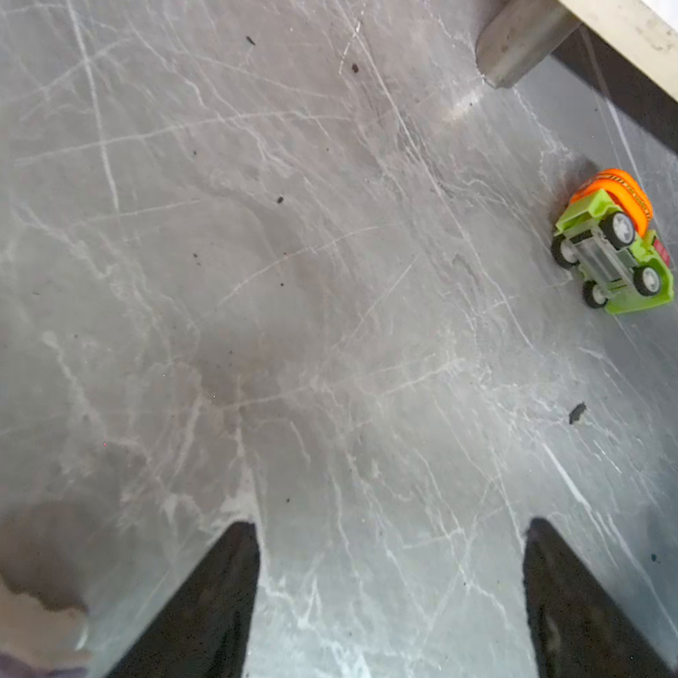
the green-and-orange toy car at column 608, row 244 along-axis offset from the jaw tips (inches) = 4
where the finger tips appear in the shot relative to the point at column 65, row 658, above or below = above
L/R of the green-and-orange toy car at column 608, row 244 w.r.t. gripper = right
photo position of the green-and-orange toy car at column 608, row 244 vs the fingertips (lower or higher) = higher
